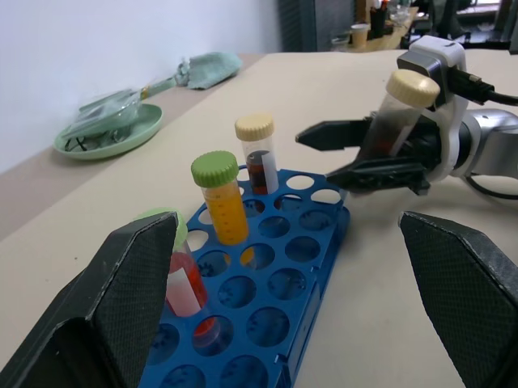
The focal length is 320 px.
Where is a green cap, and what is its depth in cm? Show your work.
Pixel: (214, 169)
Opposite edges: (192, 175), (236, 162)
Span in pixels = √((236 - 192)² + (175 - 162)²) = 46 px
Real span ≈ 3.3 cm
Distance from the camera = focal length · real span / span in pixels = 320 · 3.3 / 46 = 23.0 cm
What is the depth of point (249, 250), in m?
0.26
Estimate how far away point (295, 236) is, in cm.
25.7
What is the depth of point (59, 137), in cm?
54.3
